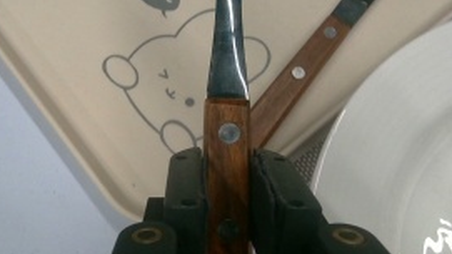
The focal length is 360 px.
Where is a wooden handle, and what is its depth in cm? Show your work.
Location: (277, 99)
Opposite edges: (282, 72), (304, 88)
Size in the image = √((304 - 282)² + (88 - 72)²) = 27 px
True size ≈ 1.2 cm
Distance = focal length · true size / size in the image = 360 · 1.2 / 27 = 16.0 cm
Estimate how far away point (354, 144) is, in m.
0.135
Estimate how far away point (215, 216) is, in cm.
9.2
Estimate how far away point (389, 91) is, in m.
0.139
